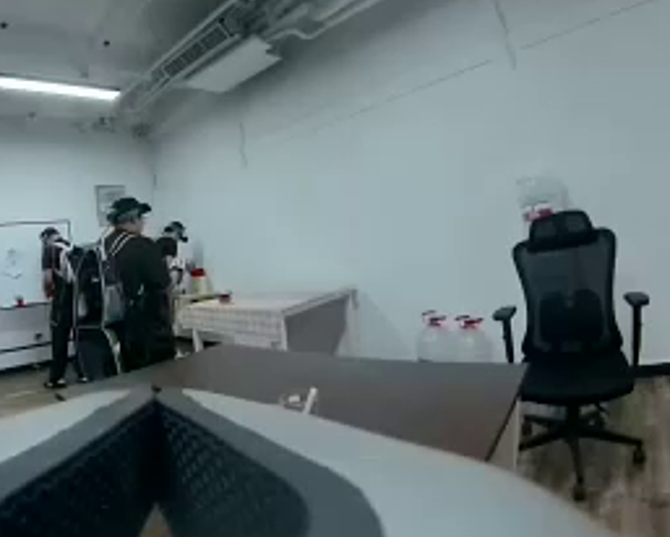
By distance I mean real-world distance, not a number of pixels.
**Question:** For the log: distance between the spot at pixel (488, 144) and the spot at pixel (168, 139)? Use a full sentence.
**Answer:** In the real scene, the spot at pixel (488, 144) and the spot at pixel (168, 139) are separated by 164.8 inches, point to point.

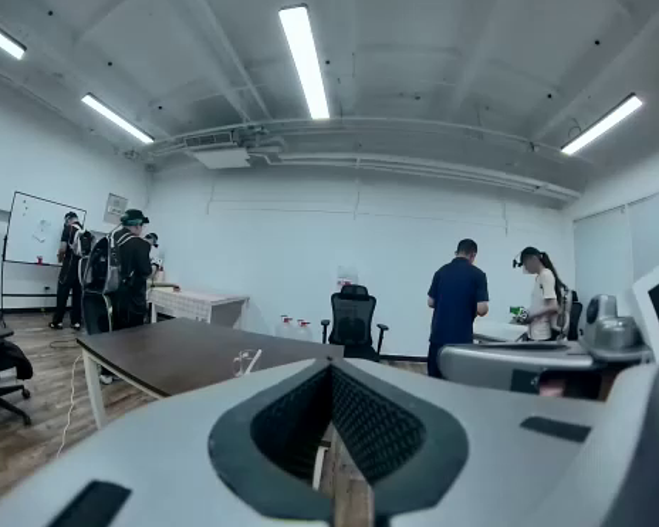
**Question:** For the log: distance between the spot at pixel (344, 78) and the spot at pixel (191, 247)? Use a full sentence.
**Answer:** In the real scene, the spot at pixel (344, 78) and the spot at pixel (191, 247) are separated by 157.9 inches, point to point.

